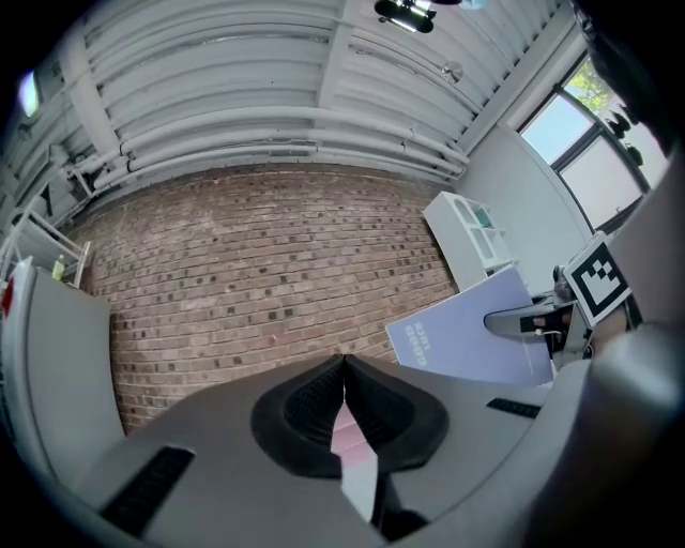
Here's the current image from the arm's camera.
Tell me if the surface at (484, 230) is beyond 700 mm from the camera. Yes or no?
Yes.

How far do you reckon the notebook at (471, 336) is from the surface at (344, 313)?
661 mm.

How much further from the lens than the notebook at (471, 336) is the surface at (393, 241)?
907 mm.

